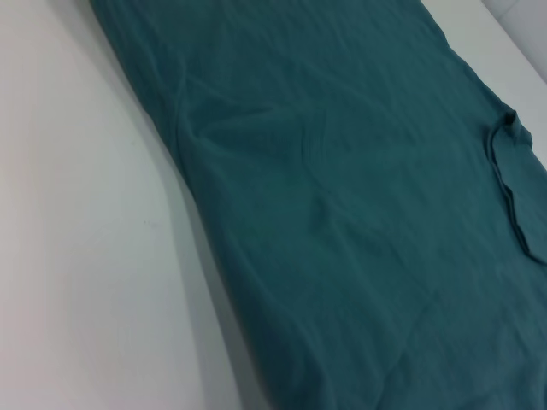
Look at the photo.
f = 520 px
**Question:** Determine whether pixel 76,319 or the shirt at 342,213 is closer to the camera.
**Answer:** pixel 76,319

**Question:** I need to know which of pixel 114,47 and pixel 466,231 is farther from the camera.
**Answer:** pixel 466,231

**Question:** Work out how far pixel 67,53 is from the camera's viewpoint. In centimetres, please.
**Answer:** 26.9cm

**Question:** Pixel 243,35 to the shirt at 342,213, how far? In centimetres, please.
**Answer:** 15.8cm

**Question:** closer one? pixel 18,364 / pixel 423,111
**Answer:** pixel 18,364

**Question:** Depth to pixel 243,35, please. In centimetres, please.
**Answer:** 37.8cm

